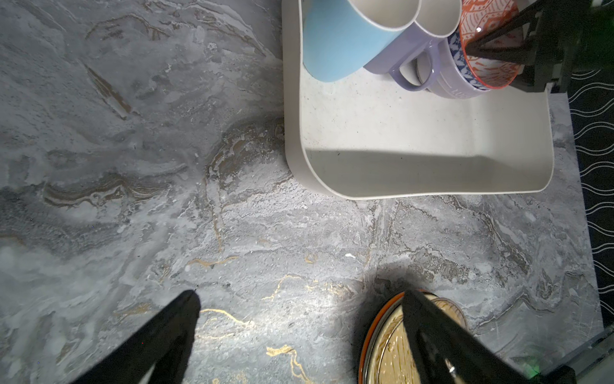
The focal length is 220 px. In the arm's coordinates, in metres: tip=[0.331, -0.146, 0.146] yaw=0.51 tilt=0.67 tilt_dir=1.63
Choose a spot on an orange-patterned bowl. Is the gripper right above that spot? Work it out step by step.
Orange-patterned bowl: pixel (484, 15)
Where the gripper would land: (256, 250)
Error right in the image: about 0.277 m
Error up in the image: about 0.272 m
Image right, in the arm's axes = (cos(yaw), sin(yaw)) = (cos(0.51), sin(0.51)) = (0.873, 0.488)
Image up, in the arm's axes = (-sin(yaw), cos(yaw)) = (-0.488, 0.873)
Move = error right * image right + error up * image up = 0.277 * (0.873, 0.488) + 0.272 * (-0.488, 0.873) = (0.109, 0.373) m
Goal = tip + move = (0.331, -0.146) + (0.109, 0.373) = (0.440, 0.227) m
Distance to move = sqrt(0.109^2 + 0.373^2) = 0.389 m
Lined up (within 0.02 m)? 0.389 >= 0.02, so no
